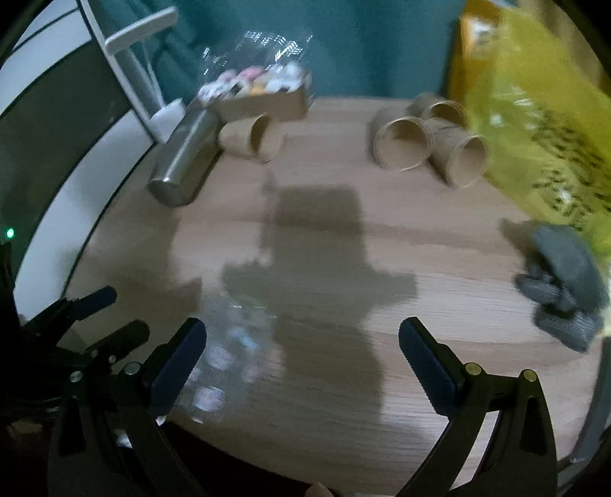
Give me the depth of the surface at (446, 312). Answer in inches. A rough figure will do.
7 in
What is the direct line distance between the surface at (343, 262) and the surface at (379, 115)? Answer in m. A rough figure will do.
0.22 m
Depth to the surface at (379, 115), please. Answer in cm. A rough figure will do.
28 cm
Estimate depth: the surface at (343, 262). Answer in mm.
227 mm
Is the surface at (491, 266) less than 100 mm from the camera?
No
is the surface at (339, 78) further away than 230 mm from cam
Yes
